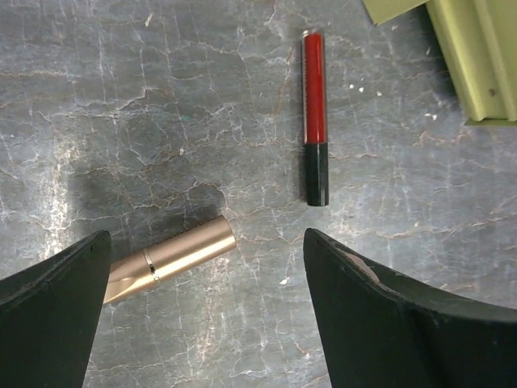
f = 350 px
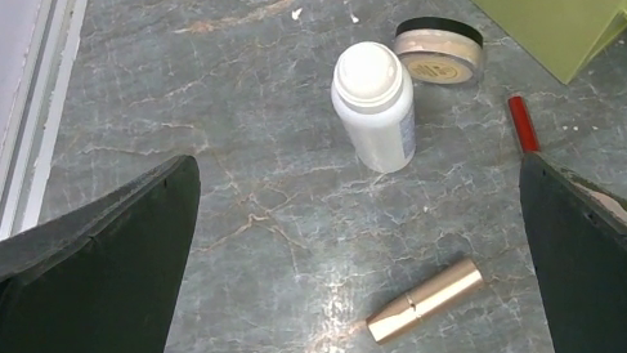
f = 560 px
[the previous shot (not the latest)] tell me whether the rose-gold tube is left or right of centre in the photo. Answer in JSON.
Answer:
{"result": "left"}
